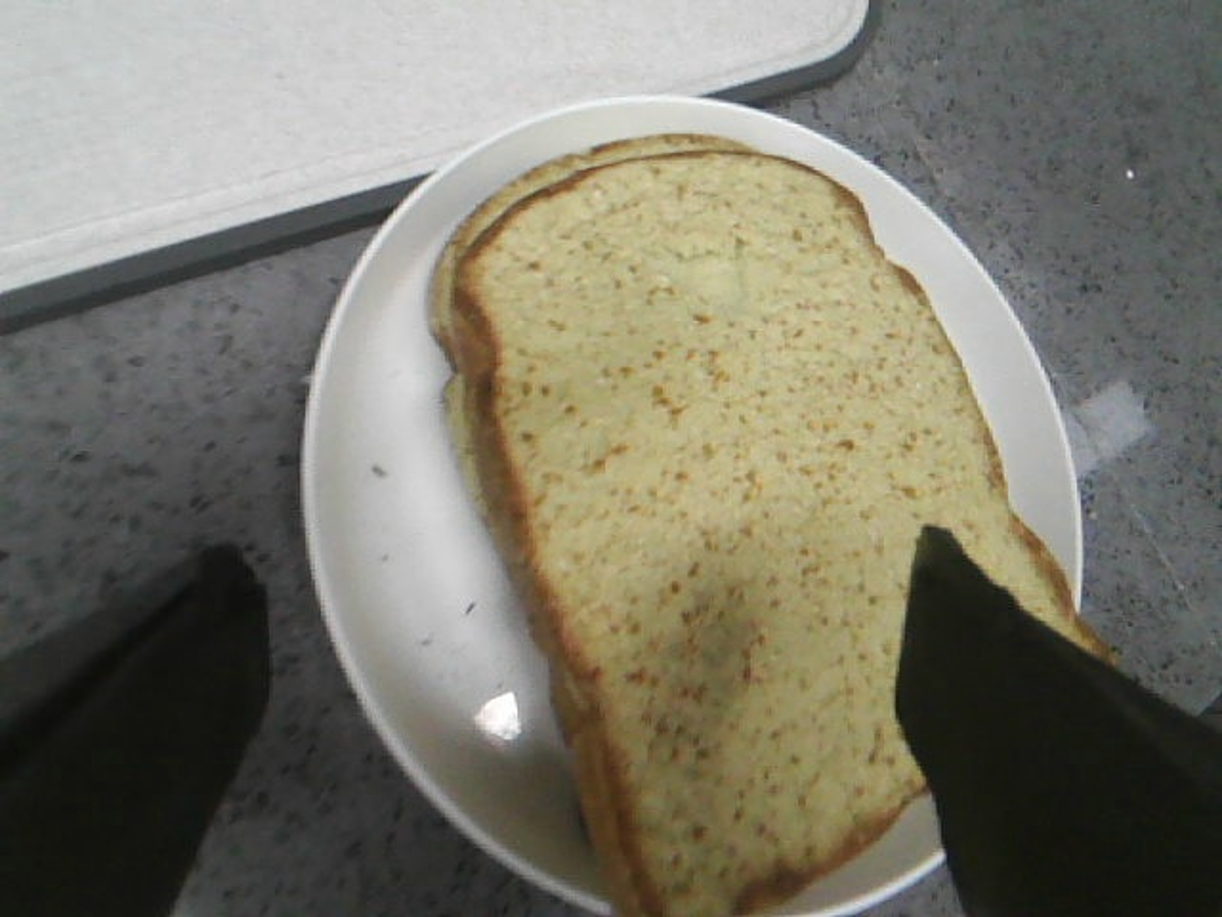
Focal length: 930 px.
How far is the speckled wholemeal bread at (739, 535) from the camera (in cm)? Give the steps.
True span ≈ 14.6 cm
Edges: (554, 165), (885, 828)
Span in pixels = √((885 - 554)² + (828 - 165)²) = 741 px
Distance from the camera = focal length · true span / span in pixels = 930 · 14.6 / 741 = 18.3 cm
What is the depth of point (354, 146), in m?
0.214
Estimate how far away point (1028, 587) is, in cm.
19.9
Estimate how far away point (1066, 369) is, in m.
0.272
